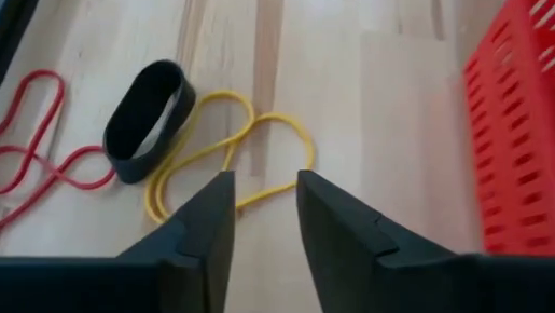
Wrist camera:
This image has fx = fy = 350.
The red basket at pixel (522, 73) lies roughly 0.102 m from the fingertips.
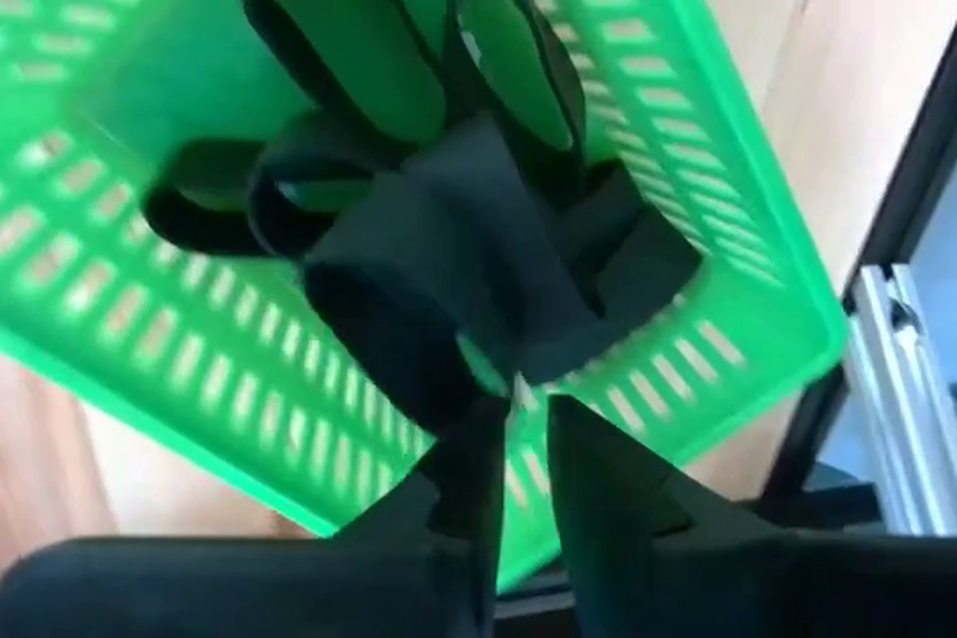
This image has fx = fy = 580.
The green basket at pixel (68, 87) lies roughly 0.112 m from the fingertips.
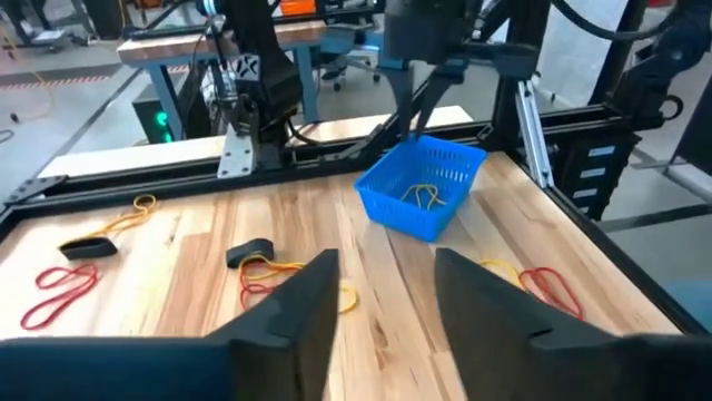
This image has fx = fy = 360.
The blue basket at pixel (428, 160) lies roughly 0.426 m from the fingertips.
